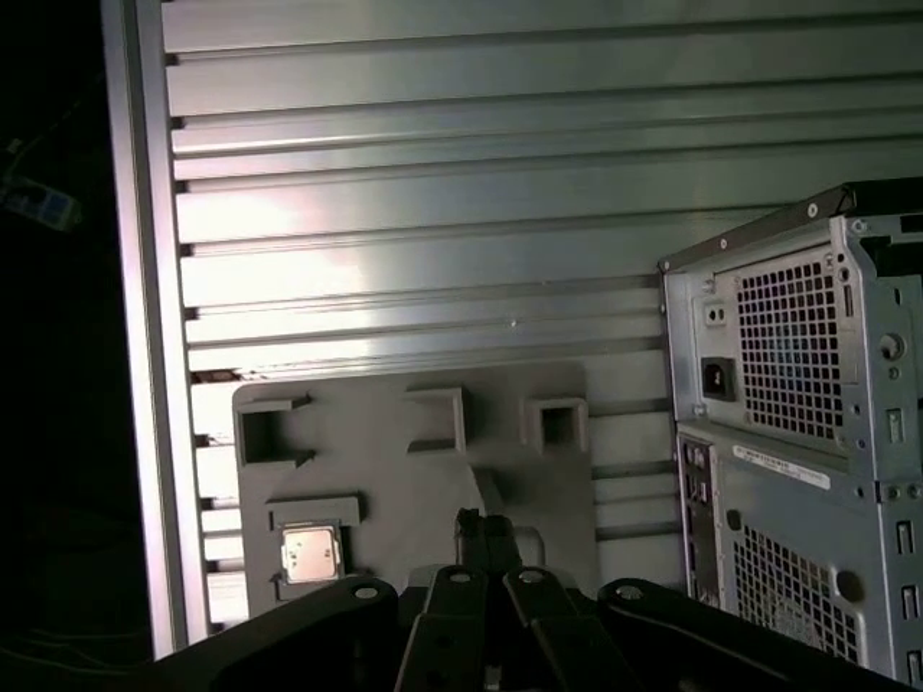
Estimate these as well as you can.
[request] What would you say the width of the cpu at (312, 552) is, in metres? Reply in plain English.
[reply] Measured across, the cpu at (312, 552) comes to 0.034 metres.
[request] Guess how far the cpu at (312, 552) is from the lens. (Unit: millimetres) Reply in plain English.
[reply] The camera sees the cpu at (312, 552) at a depth of 340 millimetres.
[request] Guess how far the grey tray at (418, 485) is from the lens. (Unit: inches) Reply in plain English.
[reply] The grey tray at (418, 485) has a depth from the camera of 13.9 inches.
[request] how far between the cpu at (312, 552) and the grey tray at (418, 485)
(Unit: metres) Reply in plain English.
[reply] Going straight from the cpu at (312, 552) to the grey tray at (418, 485) covers 0.075 metres.
